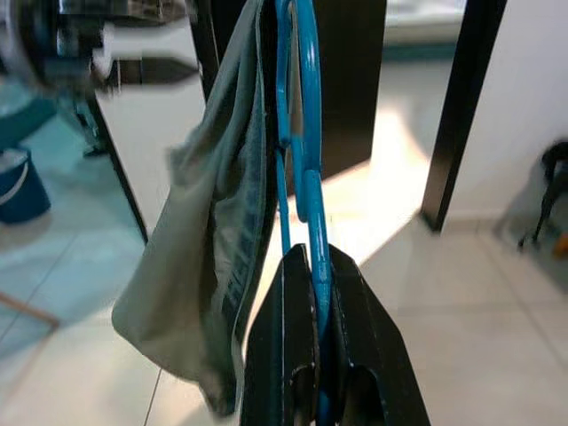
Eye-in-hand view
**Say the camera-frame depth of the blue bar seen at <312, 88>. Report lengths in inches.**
3.9 inches

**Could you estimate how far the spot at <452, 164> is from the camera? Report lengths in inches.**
44.0 inches

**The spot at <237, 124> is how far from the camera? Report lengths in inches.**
6.4 inches

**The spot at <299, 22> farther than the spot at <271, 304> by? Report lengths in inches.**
1.2 inches

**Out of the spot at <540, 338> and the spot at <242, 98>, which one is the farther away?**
the spot at <540, 338>

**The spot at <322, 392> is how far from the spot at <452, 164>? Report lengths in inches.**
46.5 inches

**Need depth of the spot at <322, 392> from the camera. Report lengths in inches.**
2.8 inches

